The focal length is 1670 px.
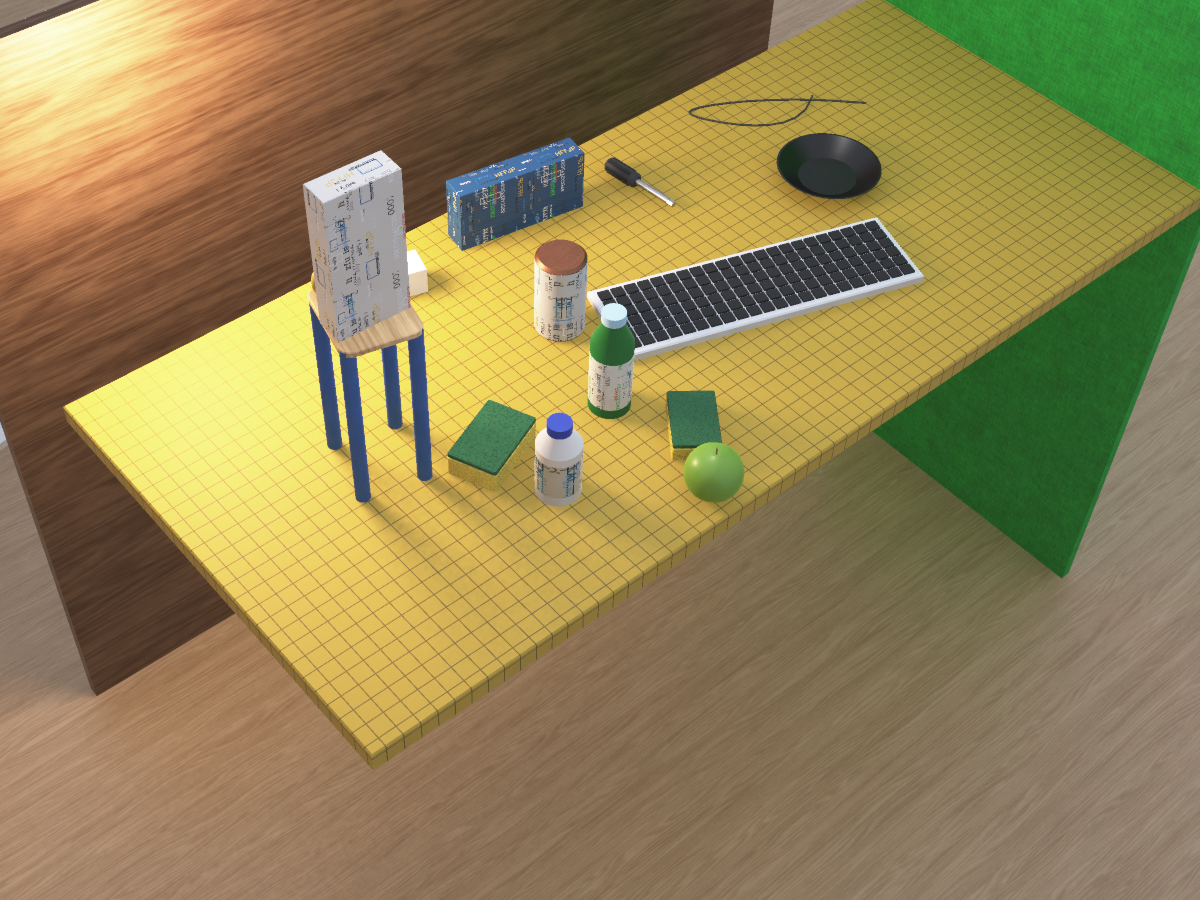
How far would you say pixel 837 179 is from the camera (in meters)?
2.378

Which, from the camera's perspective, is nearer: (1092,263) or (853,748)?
(1092,263)

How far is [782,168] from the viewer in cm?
236.6

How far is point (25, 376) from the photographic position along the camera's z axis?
228.4 cm

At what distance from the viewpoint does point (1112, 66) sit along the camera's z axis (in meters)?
2.412

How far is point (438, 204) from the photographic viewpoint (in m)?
2.651

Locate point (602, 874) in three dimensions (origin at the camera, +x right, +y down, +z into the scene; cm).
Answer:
(0.4, 66.6, 262.1)

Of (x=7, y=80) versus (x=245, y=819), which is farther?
(x=245, y=819)

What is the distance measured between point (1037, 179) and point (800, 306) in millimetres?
471

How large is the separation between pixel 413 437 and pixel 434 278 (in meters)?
0.286

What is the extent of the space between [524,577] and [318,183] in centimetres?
50.7

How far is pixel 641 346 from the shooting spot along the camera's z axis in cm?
212.3

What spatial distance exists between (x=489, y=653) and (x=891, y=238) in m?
0.863

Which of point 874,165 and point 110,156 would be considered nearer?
point 110,156

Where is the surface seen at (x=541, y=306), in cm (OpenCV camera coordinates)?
(-7.4, -18.1, 210.6)

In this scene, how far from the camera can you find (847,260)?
7.373 feet

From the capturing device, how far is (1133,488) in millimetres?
3202
